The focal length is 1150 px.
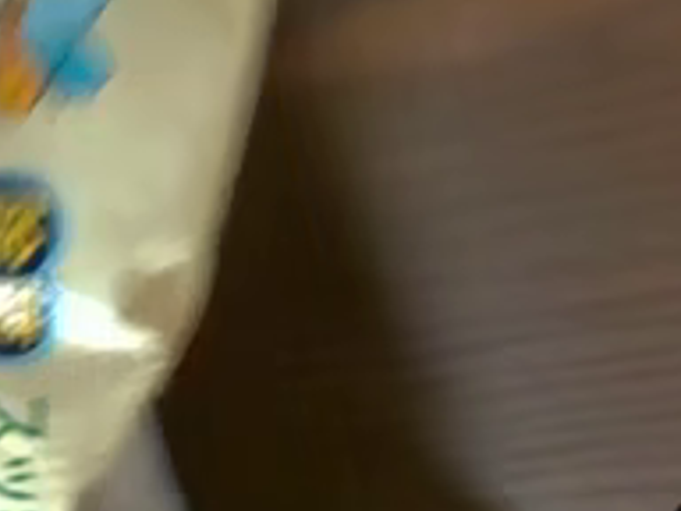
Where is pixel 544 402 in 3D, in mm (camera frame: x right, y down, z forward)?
(31, 24, 200)

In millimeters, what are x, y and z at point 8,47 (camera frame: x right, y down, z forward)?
(-37, -24, 125)

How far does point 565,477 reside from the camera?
20.3cm

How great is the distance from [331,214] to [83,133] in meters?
0.075

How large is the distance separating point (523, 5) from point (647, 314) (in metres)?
0.052

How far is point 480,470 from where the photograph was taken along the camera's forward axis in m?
0.203

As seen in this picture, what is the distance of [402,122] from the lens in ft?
0.626

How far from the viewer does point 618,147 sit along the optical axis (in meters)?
0.190

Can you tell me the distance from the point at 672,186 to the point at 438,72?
38mm

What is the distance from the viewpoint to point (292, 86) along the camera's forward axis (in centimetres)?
19.0

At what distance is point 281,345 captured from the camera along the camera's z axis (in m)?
0.200

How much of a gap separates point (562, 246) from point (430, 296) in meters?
0.021

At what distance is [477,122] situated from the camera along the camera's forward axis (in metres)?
0.190

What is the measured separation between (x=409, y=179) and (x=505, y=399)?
0.039m

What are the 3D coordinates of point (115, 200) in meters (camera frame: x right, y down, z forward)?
(-0.025, -0.006, 0.125)

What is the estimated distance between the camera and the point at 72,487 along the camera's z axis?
13.1 cm

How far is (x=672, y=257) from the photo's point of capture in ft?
0.636
